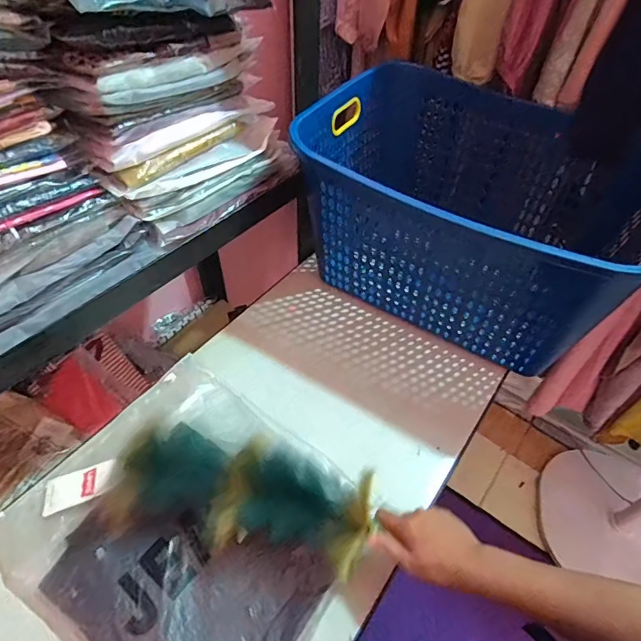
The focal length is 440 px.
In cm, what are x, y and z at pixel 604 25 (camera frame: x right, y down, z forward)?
(43.2, -44.9, 64.2)

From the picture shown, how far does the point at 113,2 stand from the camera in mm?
459

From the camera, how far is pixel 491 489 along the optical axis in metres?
1.340

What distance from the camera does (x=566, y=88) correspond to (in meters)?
0.722

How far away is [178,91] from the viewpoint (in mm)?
600

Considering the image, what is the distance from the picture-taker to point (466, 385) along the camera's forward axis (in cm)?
73.7

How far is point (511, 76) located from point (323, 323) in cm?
55.4

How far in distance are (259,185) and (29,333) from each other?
1.343 ft

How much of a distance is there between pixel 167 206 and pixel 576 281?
564 millimetres

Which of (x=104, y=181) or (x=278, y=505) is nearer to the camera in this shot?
(x=278, y=505)

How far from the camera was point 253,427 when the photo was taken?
2.185ft

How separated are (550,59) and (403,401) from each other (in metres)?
0.625

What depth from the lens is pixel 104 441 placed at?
0.659 meters

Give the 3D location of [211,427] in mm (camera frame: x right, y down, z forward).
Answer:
(-162, 157, 671)

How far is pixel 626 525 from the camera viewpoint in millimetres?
1205

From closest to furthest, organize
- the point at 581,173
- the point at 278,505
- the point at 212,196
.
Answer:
the point at 278,505
the point at 212,196
the point at 581,173

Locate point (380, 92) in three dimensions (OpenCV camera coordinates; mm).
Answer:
(126, -473, 892)

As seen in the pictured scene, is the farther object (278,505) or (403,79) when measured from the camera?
(403,79)

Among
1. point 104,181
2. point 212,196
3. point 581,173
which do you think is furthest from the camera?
point 581,173

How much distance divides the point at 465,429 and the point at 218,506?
0.379 metres

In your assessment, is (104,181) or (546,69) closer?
(104,181)

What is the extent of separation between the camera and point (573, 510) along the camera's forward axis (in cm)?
131.7

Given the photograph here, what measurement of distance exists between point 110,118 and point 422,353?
0.592 metres
